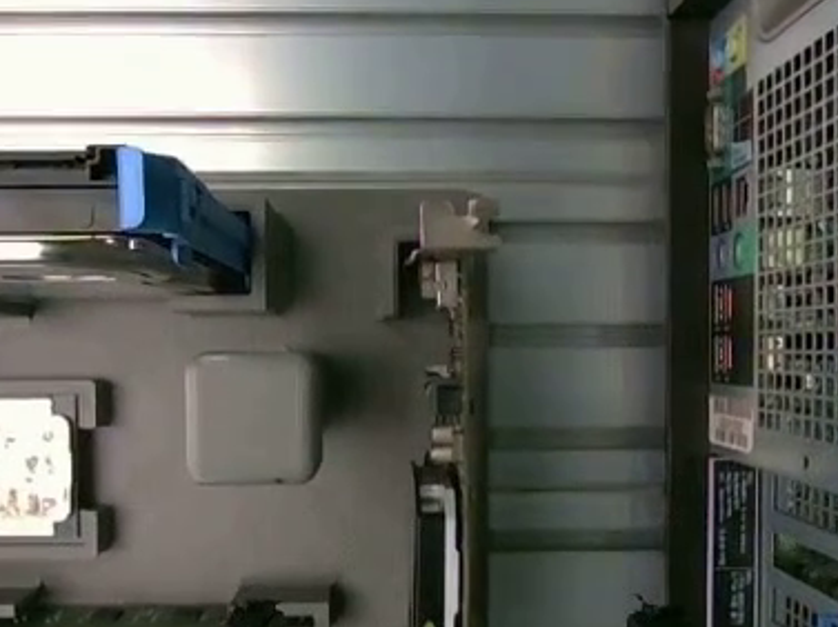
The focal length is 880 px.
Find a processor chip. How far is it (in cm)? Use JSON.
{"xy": [12, 450], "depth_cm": 31.2}
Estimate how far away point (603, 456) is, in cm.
33.6
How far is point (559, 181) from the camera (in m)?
0.333
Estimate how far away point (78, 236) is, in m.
0.179
